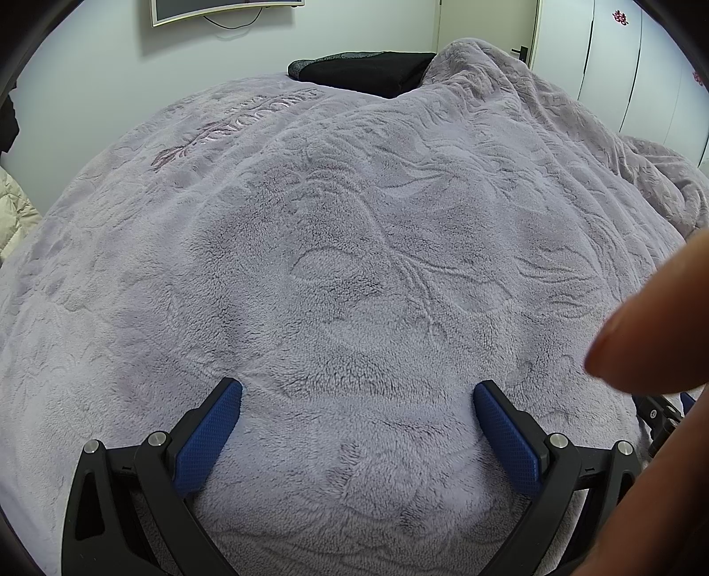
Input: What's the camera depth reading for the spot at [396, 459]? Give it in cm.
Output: That's 6.6 cm.
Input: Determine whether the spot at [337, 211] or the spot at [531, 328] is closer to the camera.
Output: The spot at [531, 328] is nearer.
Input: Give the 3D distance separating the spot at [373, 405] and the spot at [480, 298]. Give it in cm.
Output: About 5.0 cm, straight-line.
